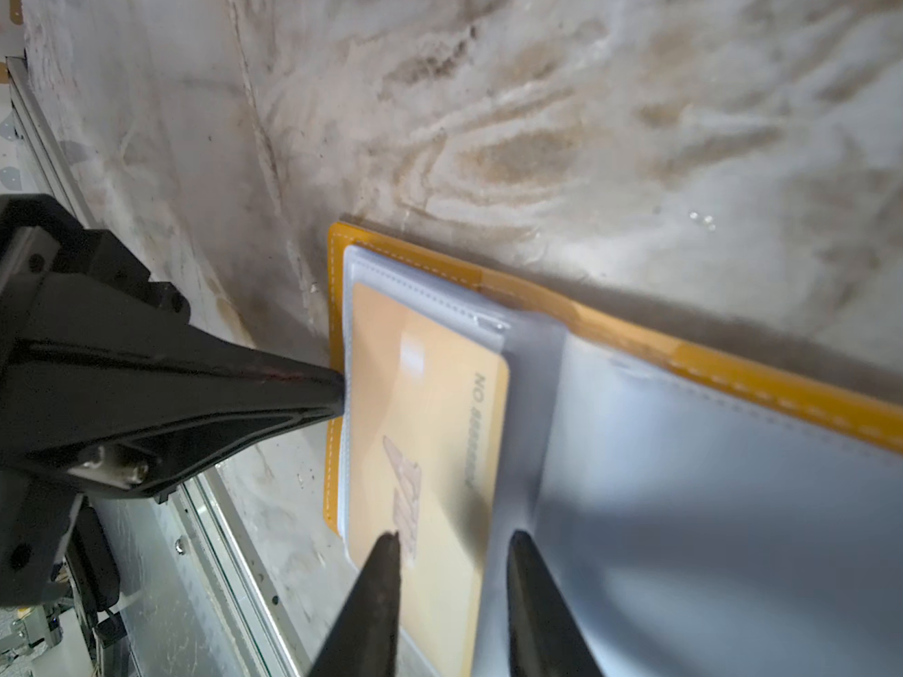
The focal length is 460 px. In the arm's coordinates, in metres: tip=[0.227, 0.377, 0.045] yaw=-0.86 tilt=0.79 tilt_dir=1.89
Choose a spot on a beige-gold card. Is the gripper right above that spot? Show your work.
Beige-gold card: at (428, 382)
Spot straight below the gripper: (469, 539)
Error right in the picture ≈ -0.012 m
Error up in the picture ≈ 0.030 m
Picture right, in the arm's axes = (cos(yaw), sin(yaw)) = (cos(-0.86), sin(-0.86)) = (0.652, -0.758)
Picture up, in the arm's axes = (-sin(yaw), cos(yaw)) = (0.758, 0.652)
Move = error right × picture right + error up × picture up = -0.012 × (0.652, -0.758) + 0.030 × (0.758, 0.652) = (0.015, 0.029) m
New position = tip + move = (0.227, 0.377) + (0.015, 0.029) = (0.242, 0.406) m
Distance to move = √(0.015² + 0.029²) = 0.033 m
Lined up (within 0.02 m)? 0.033 ≥ 0.02, so no
